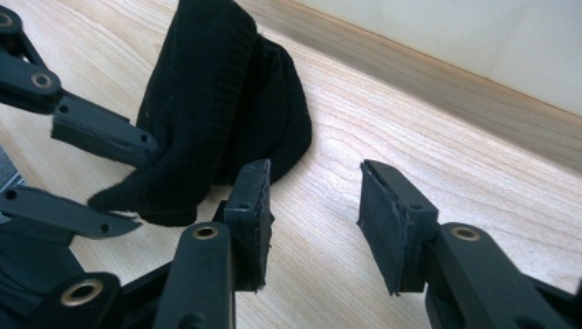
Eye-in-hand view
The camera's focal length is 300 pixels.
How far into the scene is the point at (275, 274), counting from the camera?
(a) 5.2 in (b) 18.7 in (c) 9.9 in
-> a
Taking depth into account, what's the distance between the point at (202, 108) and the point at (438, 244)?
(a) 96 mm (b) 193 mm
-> a
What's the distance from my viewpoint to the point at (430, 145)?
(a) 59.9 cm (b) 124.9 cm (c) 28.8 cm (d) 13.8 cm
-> d
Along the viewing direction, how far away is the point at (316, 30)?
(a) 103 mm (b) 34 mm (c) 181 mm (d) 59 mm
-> c
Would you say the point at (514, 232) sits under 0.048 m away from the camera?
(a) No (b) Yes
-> a
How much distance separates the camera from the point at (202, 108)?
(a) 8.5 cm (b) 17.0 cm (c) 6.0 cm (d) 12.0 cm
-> d
